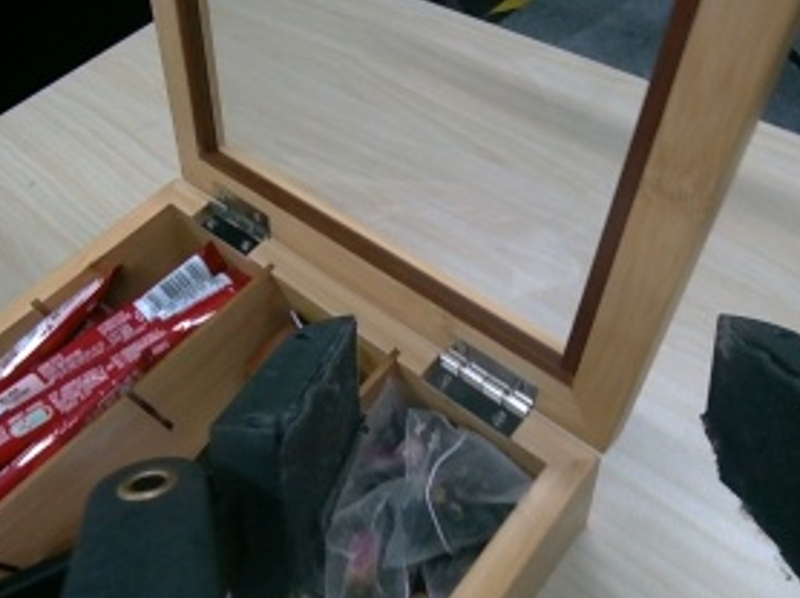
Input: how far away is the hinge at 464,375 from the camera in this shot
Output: 21.9 cm
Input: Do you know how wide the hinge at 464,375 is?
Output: 1.8 cm
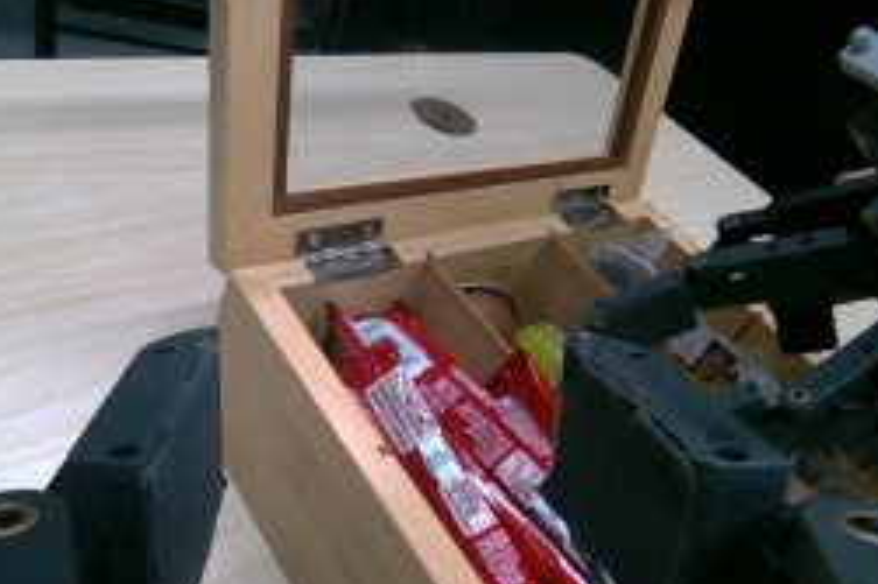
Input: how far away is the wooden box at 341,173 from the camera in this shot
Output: 27.0 cm
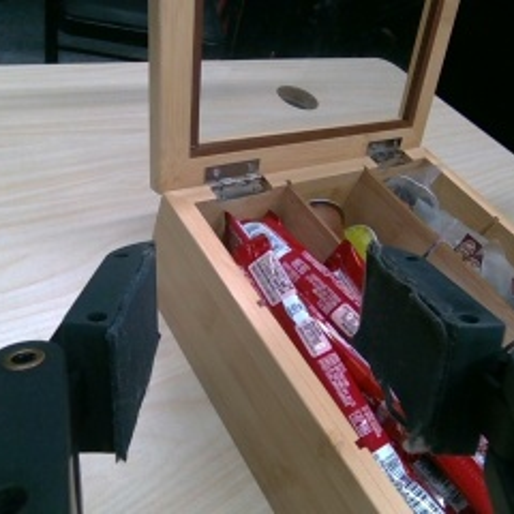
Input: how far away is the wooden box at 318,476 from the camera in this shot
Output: 18.7 cm
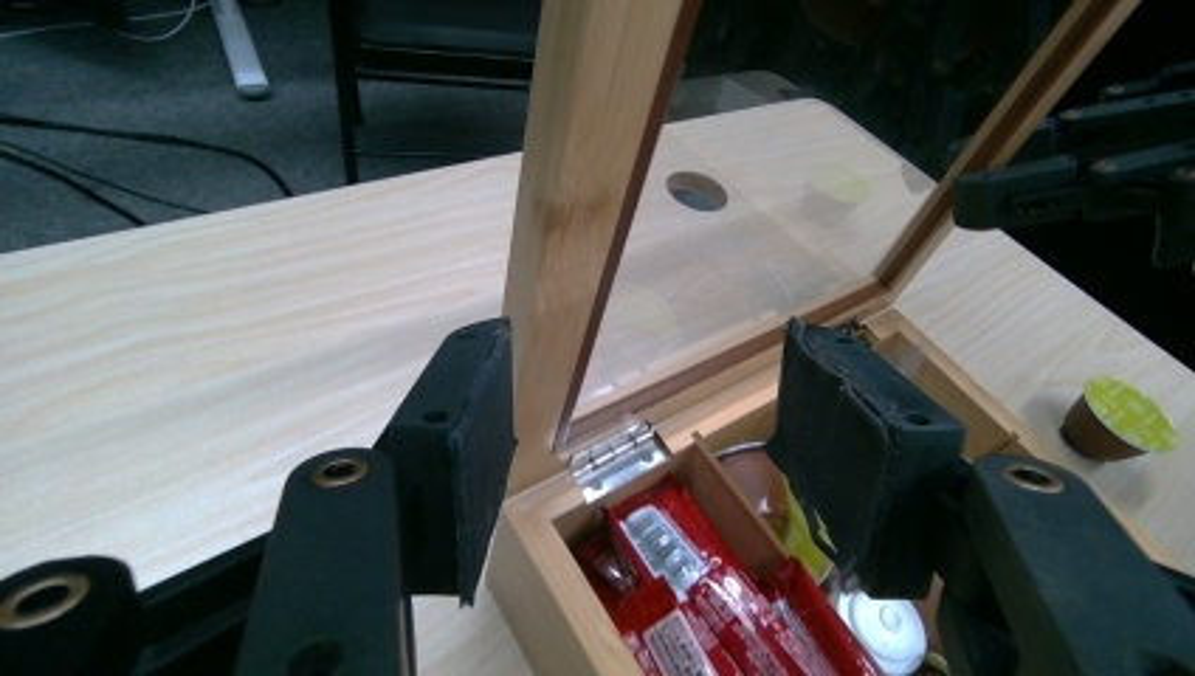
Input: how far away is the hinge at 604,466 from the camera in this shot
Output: 22.2 cm
